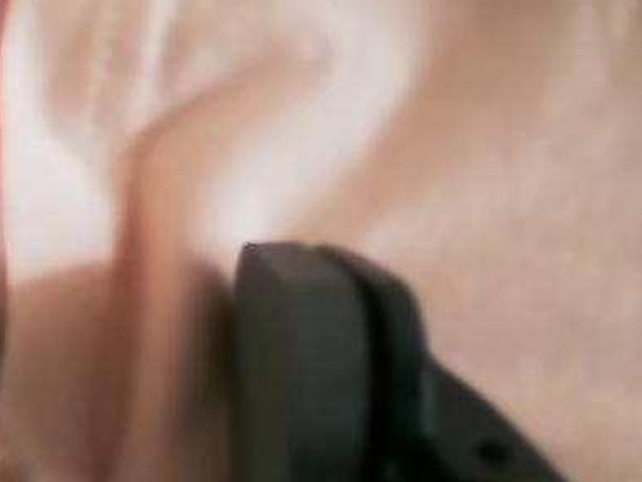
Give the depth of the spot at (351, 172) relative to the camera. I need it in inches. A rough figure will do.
5 in
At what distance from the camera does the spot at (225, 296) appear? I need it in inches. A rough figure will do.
4 in
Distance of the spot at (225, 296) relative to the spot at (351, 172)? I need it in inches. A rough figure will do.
1 in
